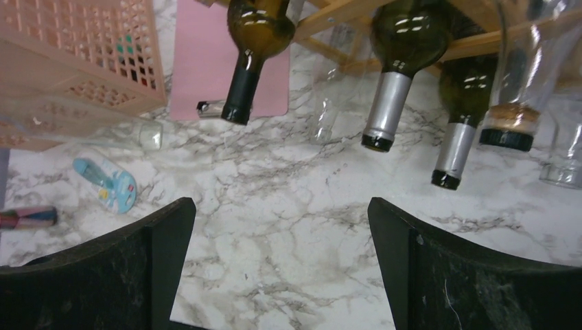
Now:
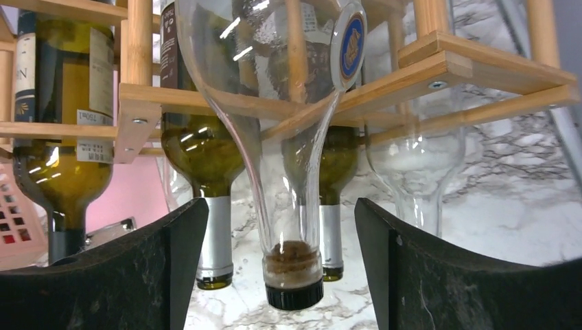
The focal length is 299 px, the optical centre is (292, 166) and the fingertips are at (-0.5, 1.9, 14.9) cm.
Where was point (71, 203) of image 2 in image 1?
[257, 52]
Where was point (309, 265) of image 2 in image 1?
[534, 120]
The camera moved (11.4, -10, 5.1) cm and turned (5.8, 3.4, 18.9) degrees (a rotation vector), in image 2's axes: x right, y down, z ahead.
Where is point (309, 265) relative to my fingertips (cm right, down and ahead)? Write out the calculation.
In image 1: (534, 120)
Lens distortion: small
With the camera's turn undone = (534, 120) rotated by (-5.8, -3.4, -18.9) degrees = (480, 83)
Shift in y = 83 − 265 = -182 px
Pixels from centre = 83 − 166 = -83 px
Depth = (focal length × move down − pixels from centre × move ahead) ÷ shift = (299 × (-10) − (-83) × 5.1) ÷ (-182) = (-2990 − (-423.3)) ÷ (-182) = -2566.7 ÷ (-182) = 14.1 cm
Right of the camera = (x − centre x) × depth ÷ focal length = (309 − 292) × 14.1 ÷ 299 = 0.8 cm
Down from the camera = (y − centre y) × depth ÷ focal length = (265 − 166) × 14.1 ÷ 299 = 4.7 cm
Offset = (right, down, depth) − fingertips = (0.8, 4.7, 14.1) − (-0.5, 1.9, 14.9) = (1.3, 2.8, -0.8) cm
Between the fingers? maybe
